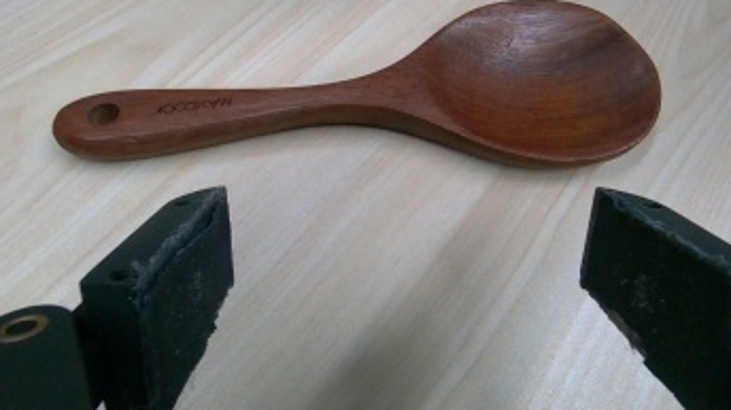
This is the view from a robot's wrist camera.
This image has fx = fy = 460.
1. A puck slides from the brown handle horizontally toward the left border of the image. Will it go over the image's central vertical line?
no
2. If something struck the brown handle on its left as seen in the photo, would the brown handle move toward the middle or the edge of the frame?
the middle
